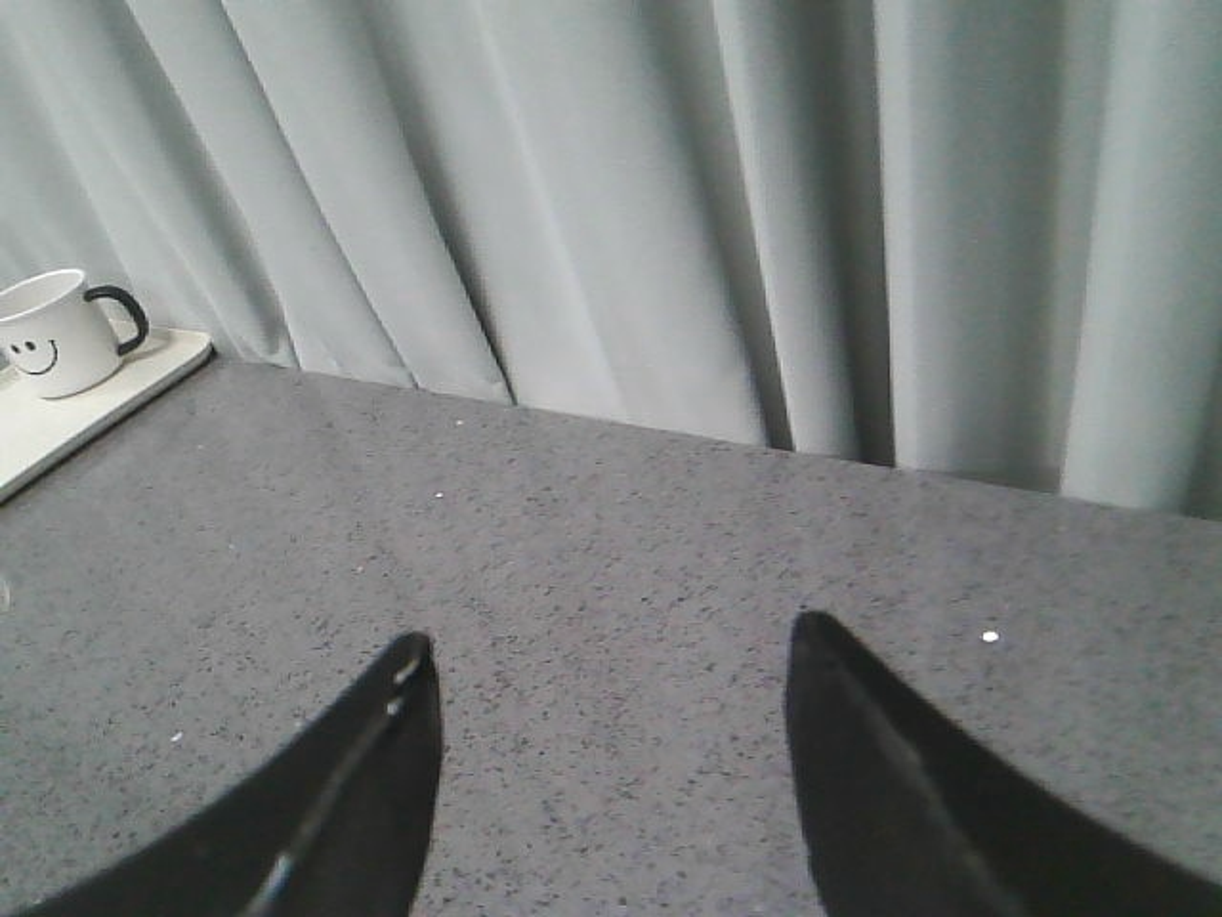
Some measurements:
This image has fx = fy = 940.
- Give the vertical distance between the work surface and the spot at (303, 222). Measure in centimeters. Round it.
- 14 centimeters
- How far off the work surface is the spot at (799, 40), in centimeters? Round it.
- 23 centimeters
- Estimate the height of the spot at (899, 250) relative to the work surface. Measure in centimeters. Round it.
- 13 centimeters
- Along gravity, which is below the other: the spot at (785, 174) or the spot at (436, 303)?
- the spot at (436, 303)
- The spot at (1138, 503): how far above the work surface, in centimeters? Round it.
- 0 centimeters
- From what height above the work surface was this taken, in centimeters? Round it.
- 34 centimeters
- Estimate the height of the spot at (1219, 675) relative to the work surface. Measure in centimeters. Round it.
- 0 centimeters
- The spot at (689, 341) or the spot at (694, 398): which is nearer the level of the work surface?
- the spot at (694, 398)
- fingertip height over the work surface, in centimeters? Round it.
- 25 centimeters
